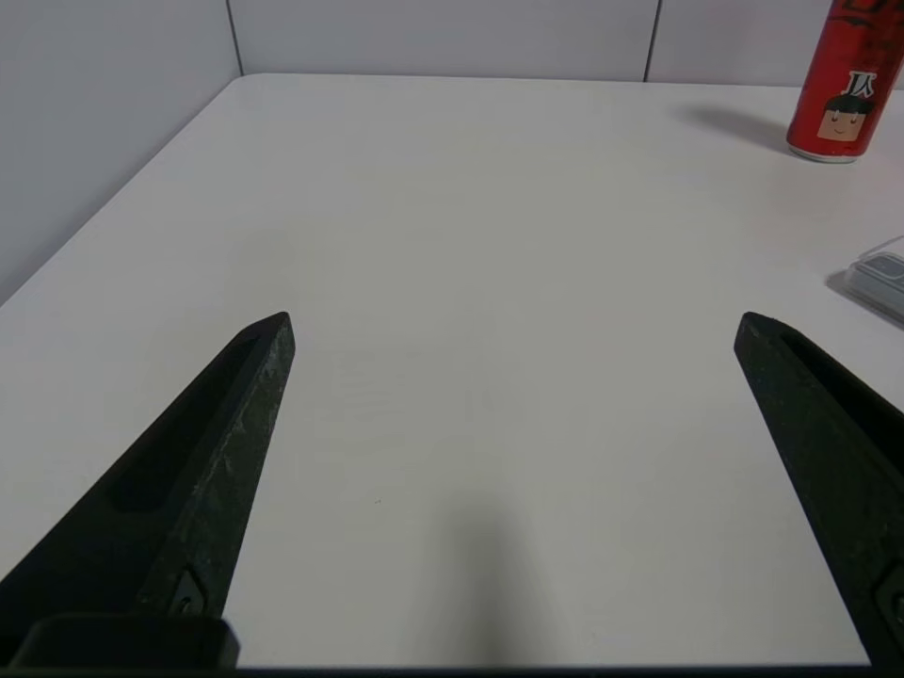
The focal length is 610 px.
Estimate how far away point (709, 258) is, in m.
0.342
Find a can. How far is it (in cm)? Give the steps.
Position in the image: (868, 31)
Edge pixels: (814, 58), (891, 89)
Size in pixels = √((891 − 814)² + (89 − 58)²) = 83 px
Actual size ≈ 5.5 cm
Distance = focal length × actual size ÷ size in pixels = 610 × 5.5 ÷ 83 = 40.4 cm
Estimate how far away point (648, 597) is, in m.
0.191
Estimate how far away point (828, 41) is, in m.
0.405
